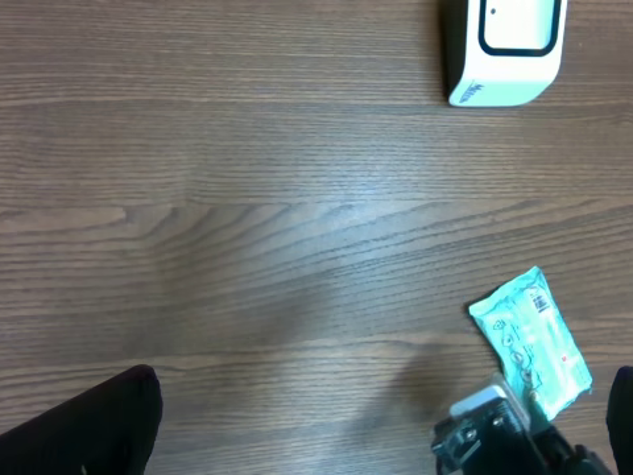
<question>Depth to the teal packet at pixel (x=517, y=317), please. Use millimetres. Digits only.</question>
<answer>408</answer>
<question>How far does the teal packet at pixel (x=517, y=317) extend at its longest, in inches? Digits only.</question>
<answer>5.2</answer>
